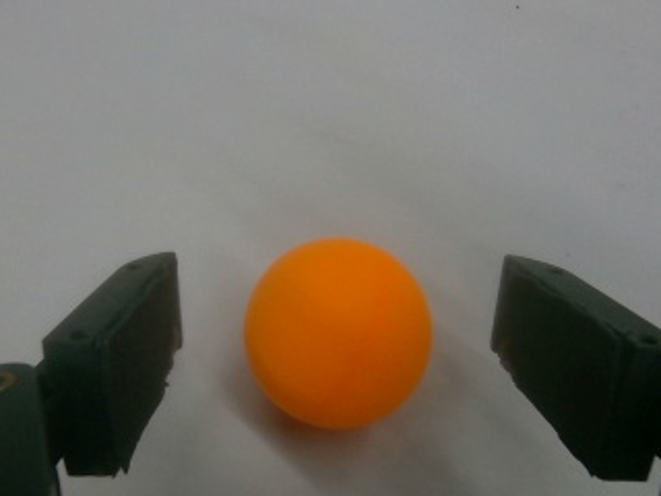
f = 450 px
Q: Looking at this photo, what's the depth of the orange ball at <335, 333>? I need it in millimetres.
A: 93 mm
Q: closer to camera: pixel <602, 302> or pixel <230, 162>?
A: pixel <602, 302>
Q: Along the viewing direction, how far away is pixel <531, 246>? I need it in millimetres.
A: 144 mm
